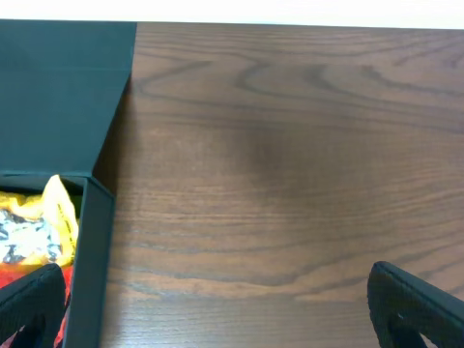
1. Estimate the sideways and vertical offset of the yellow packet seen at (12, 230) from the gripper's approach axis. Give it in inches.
left: 7.2 / down: 3.7
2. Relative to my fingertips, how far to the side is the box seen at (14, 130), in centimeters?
left: 20.0
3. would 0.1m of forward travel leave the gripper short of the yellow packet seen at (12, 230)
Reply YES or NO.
YES.
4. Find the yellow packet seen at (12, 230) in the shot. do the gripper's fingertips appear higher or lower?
Lower.
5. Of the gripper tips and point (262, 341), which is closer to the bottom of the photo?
Point (262, 341).
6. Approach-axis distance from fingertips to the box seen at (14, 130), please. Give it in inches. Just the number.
9.0
